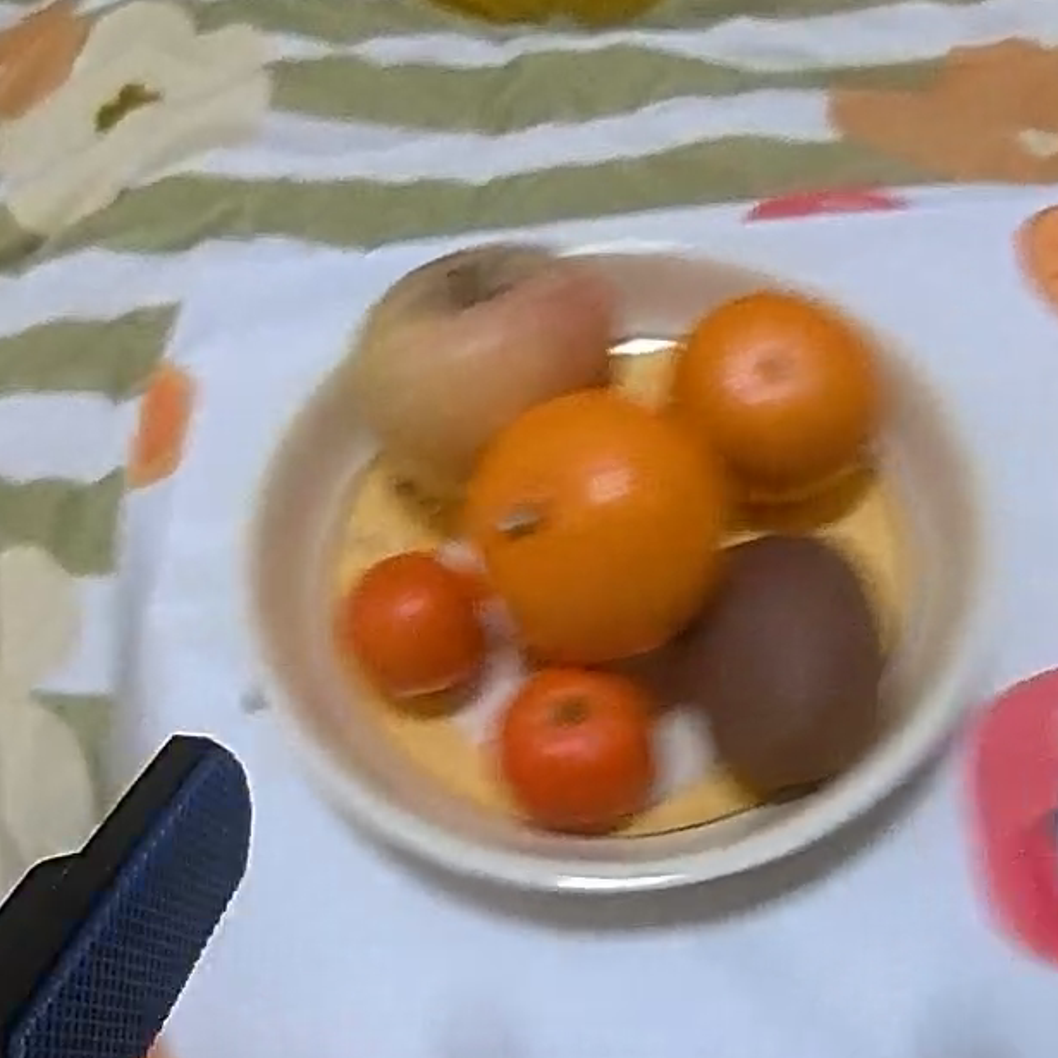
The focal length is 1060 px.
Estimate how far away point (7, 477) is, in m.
0.567
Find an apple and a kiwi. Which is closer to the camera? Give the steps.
Apple: pixel (491, 332), depth ≈ 25.6 cm
Kiwi: pixel (787, 658), depth ≈ 23.0 cm
Comparison: 23.0 < 25.6
Answer: kiwi
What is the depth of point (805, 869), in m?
0.239
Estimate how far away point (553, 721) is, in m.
0.227
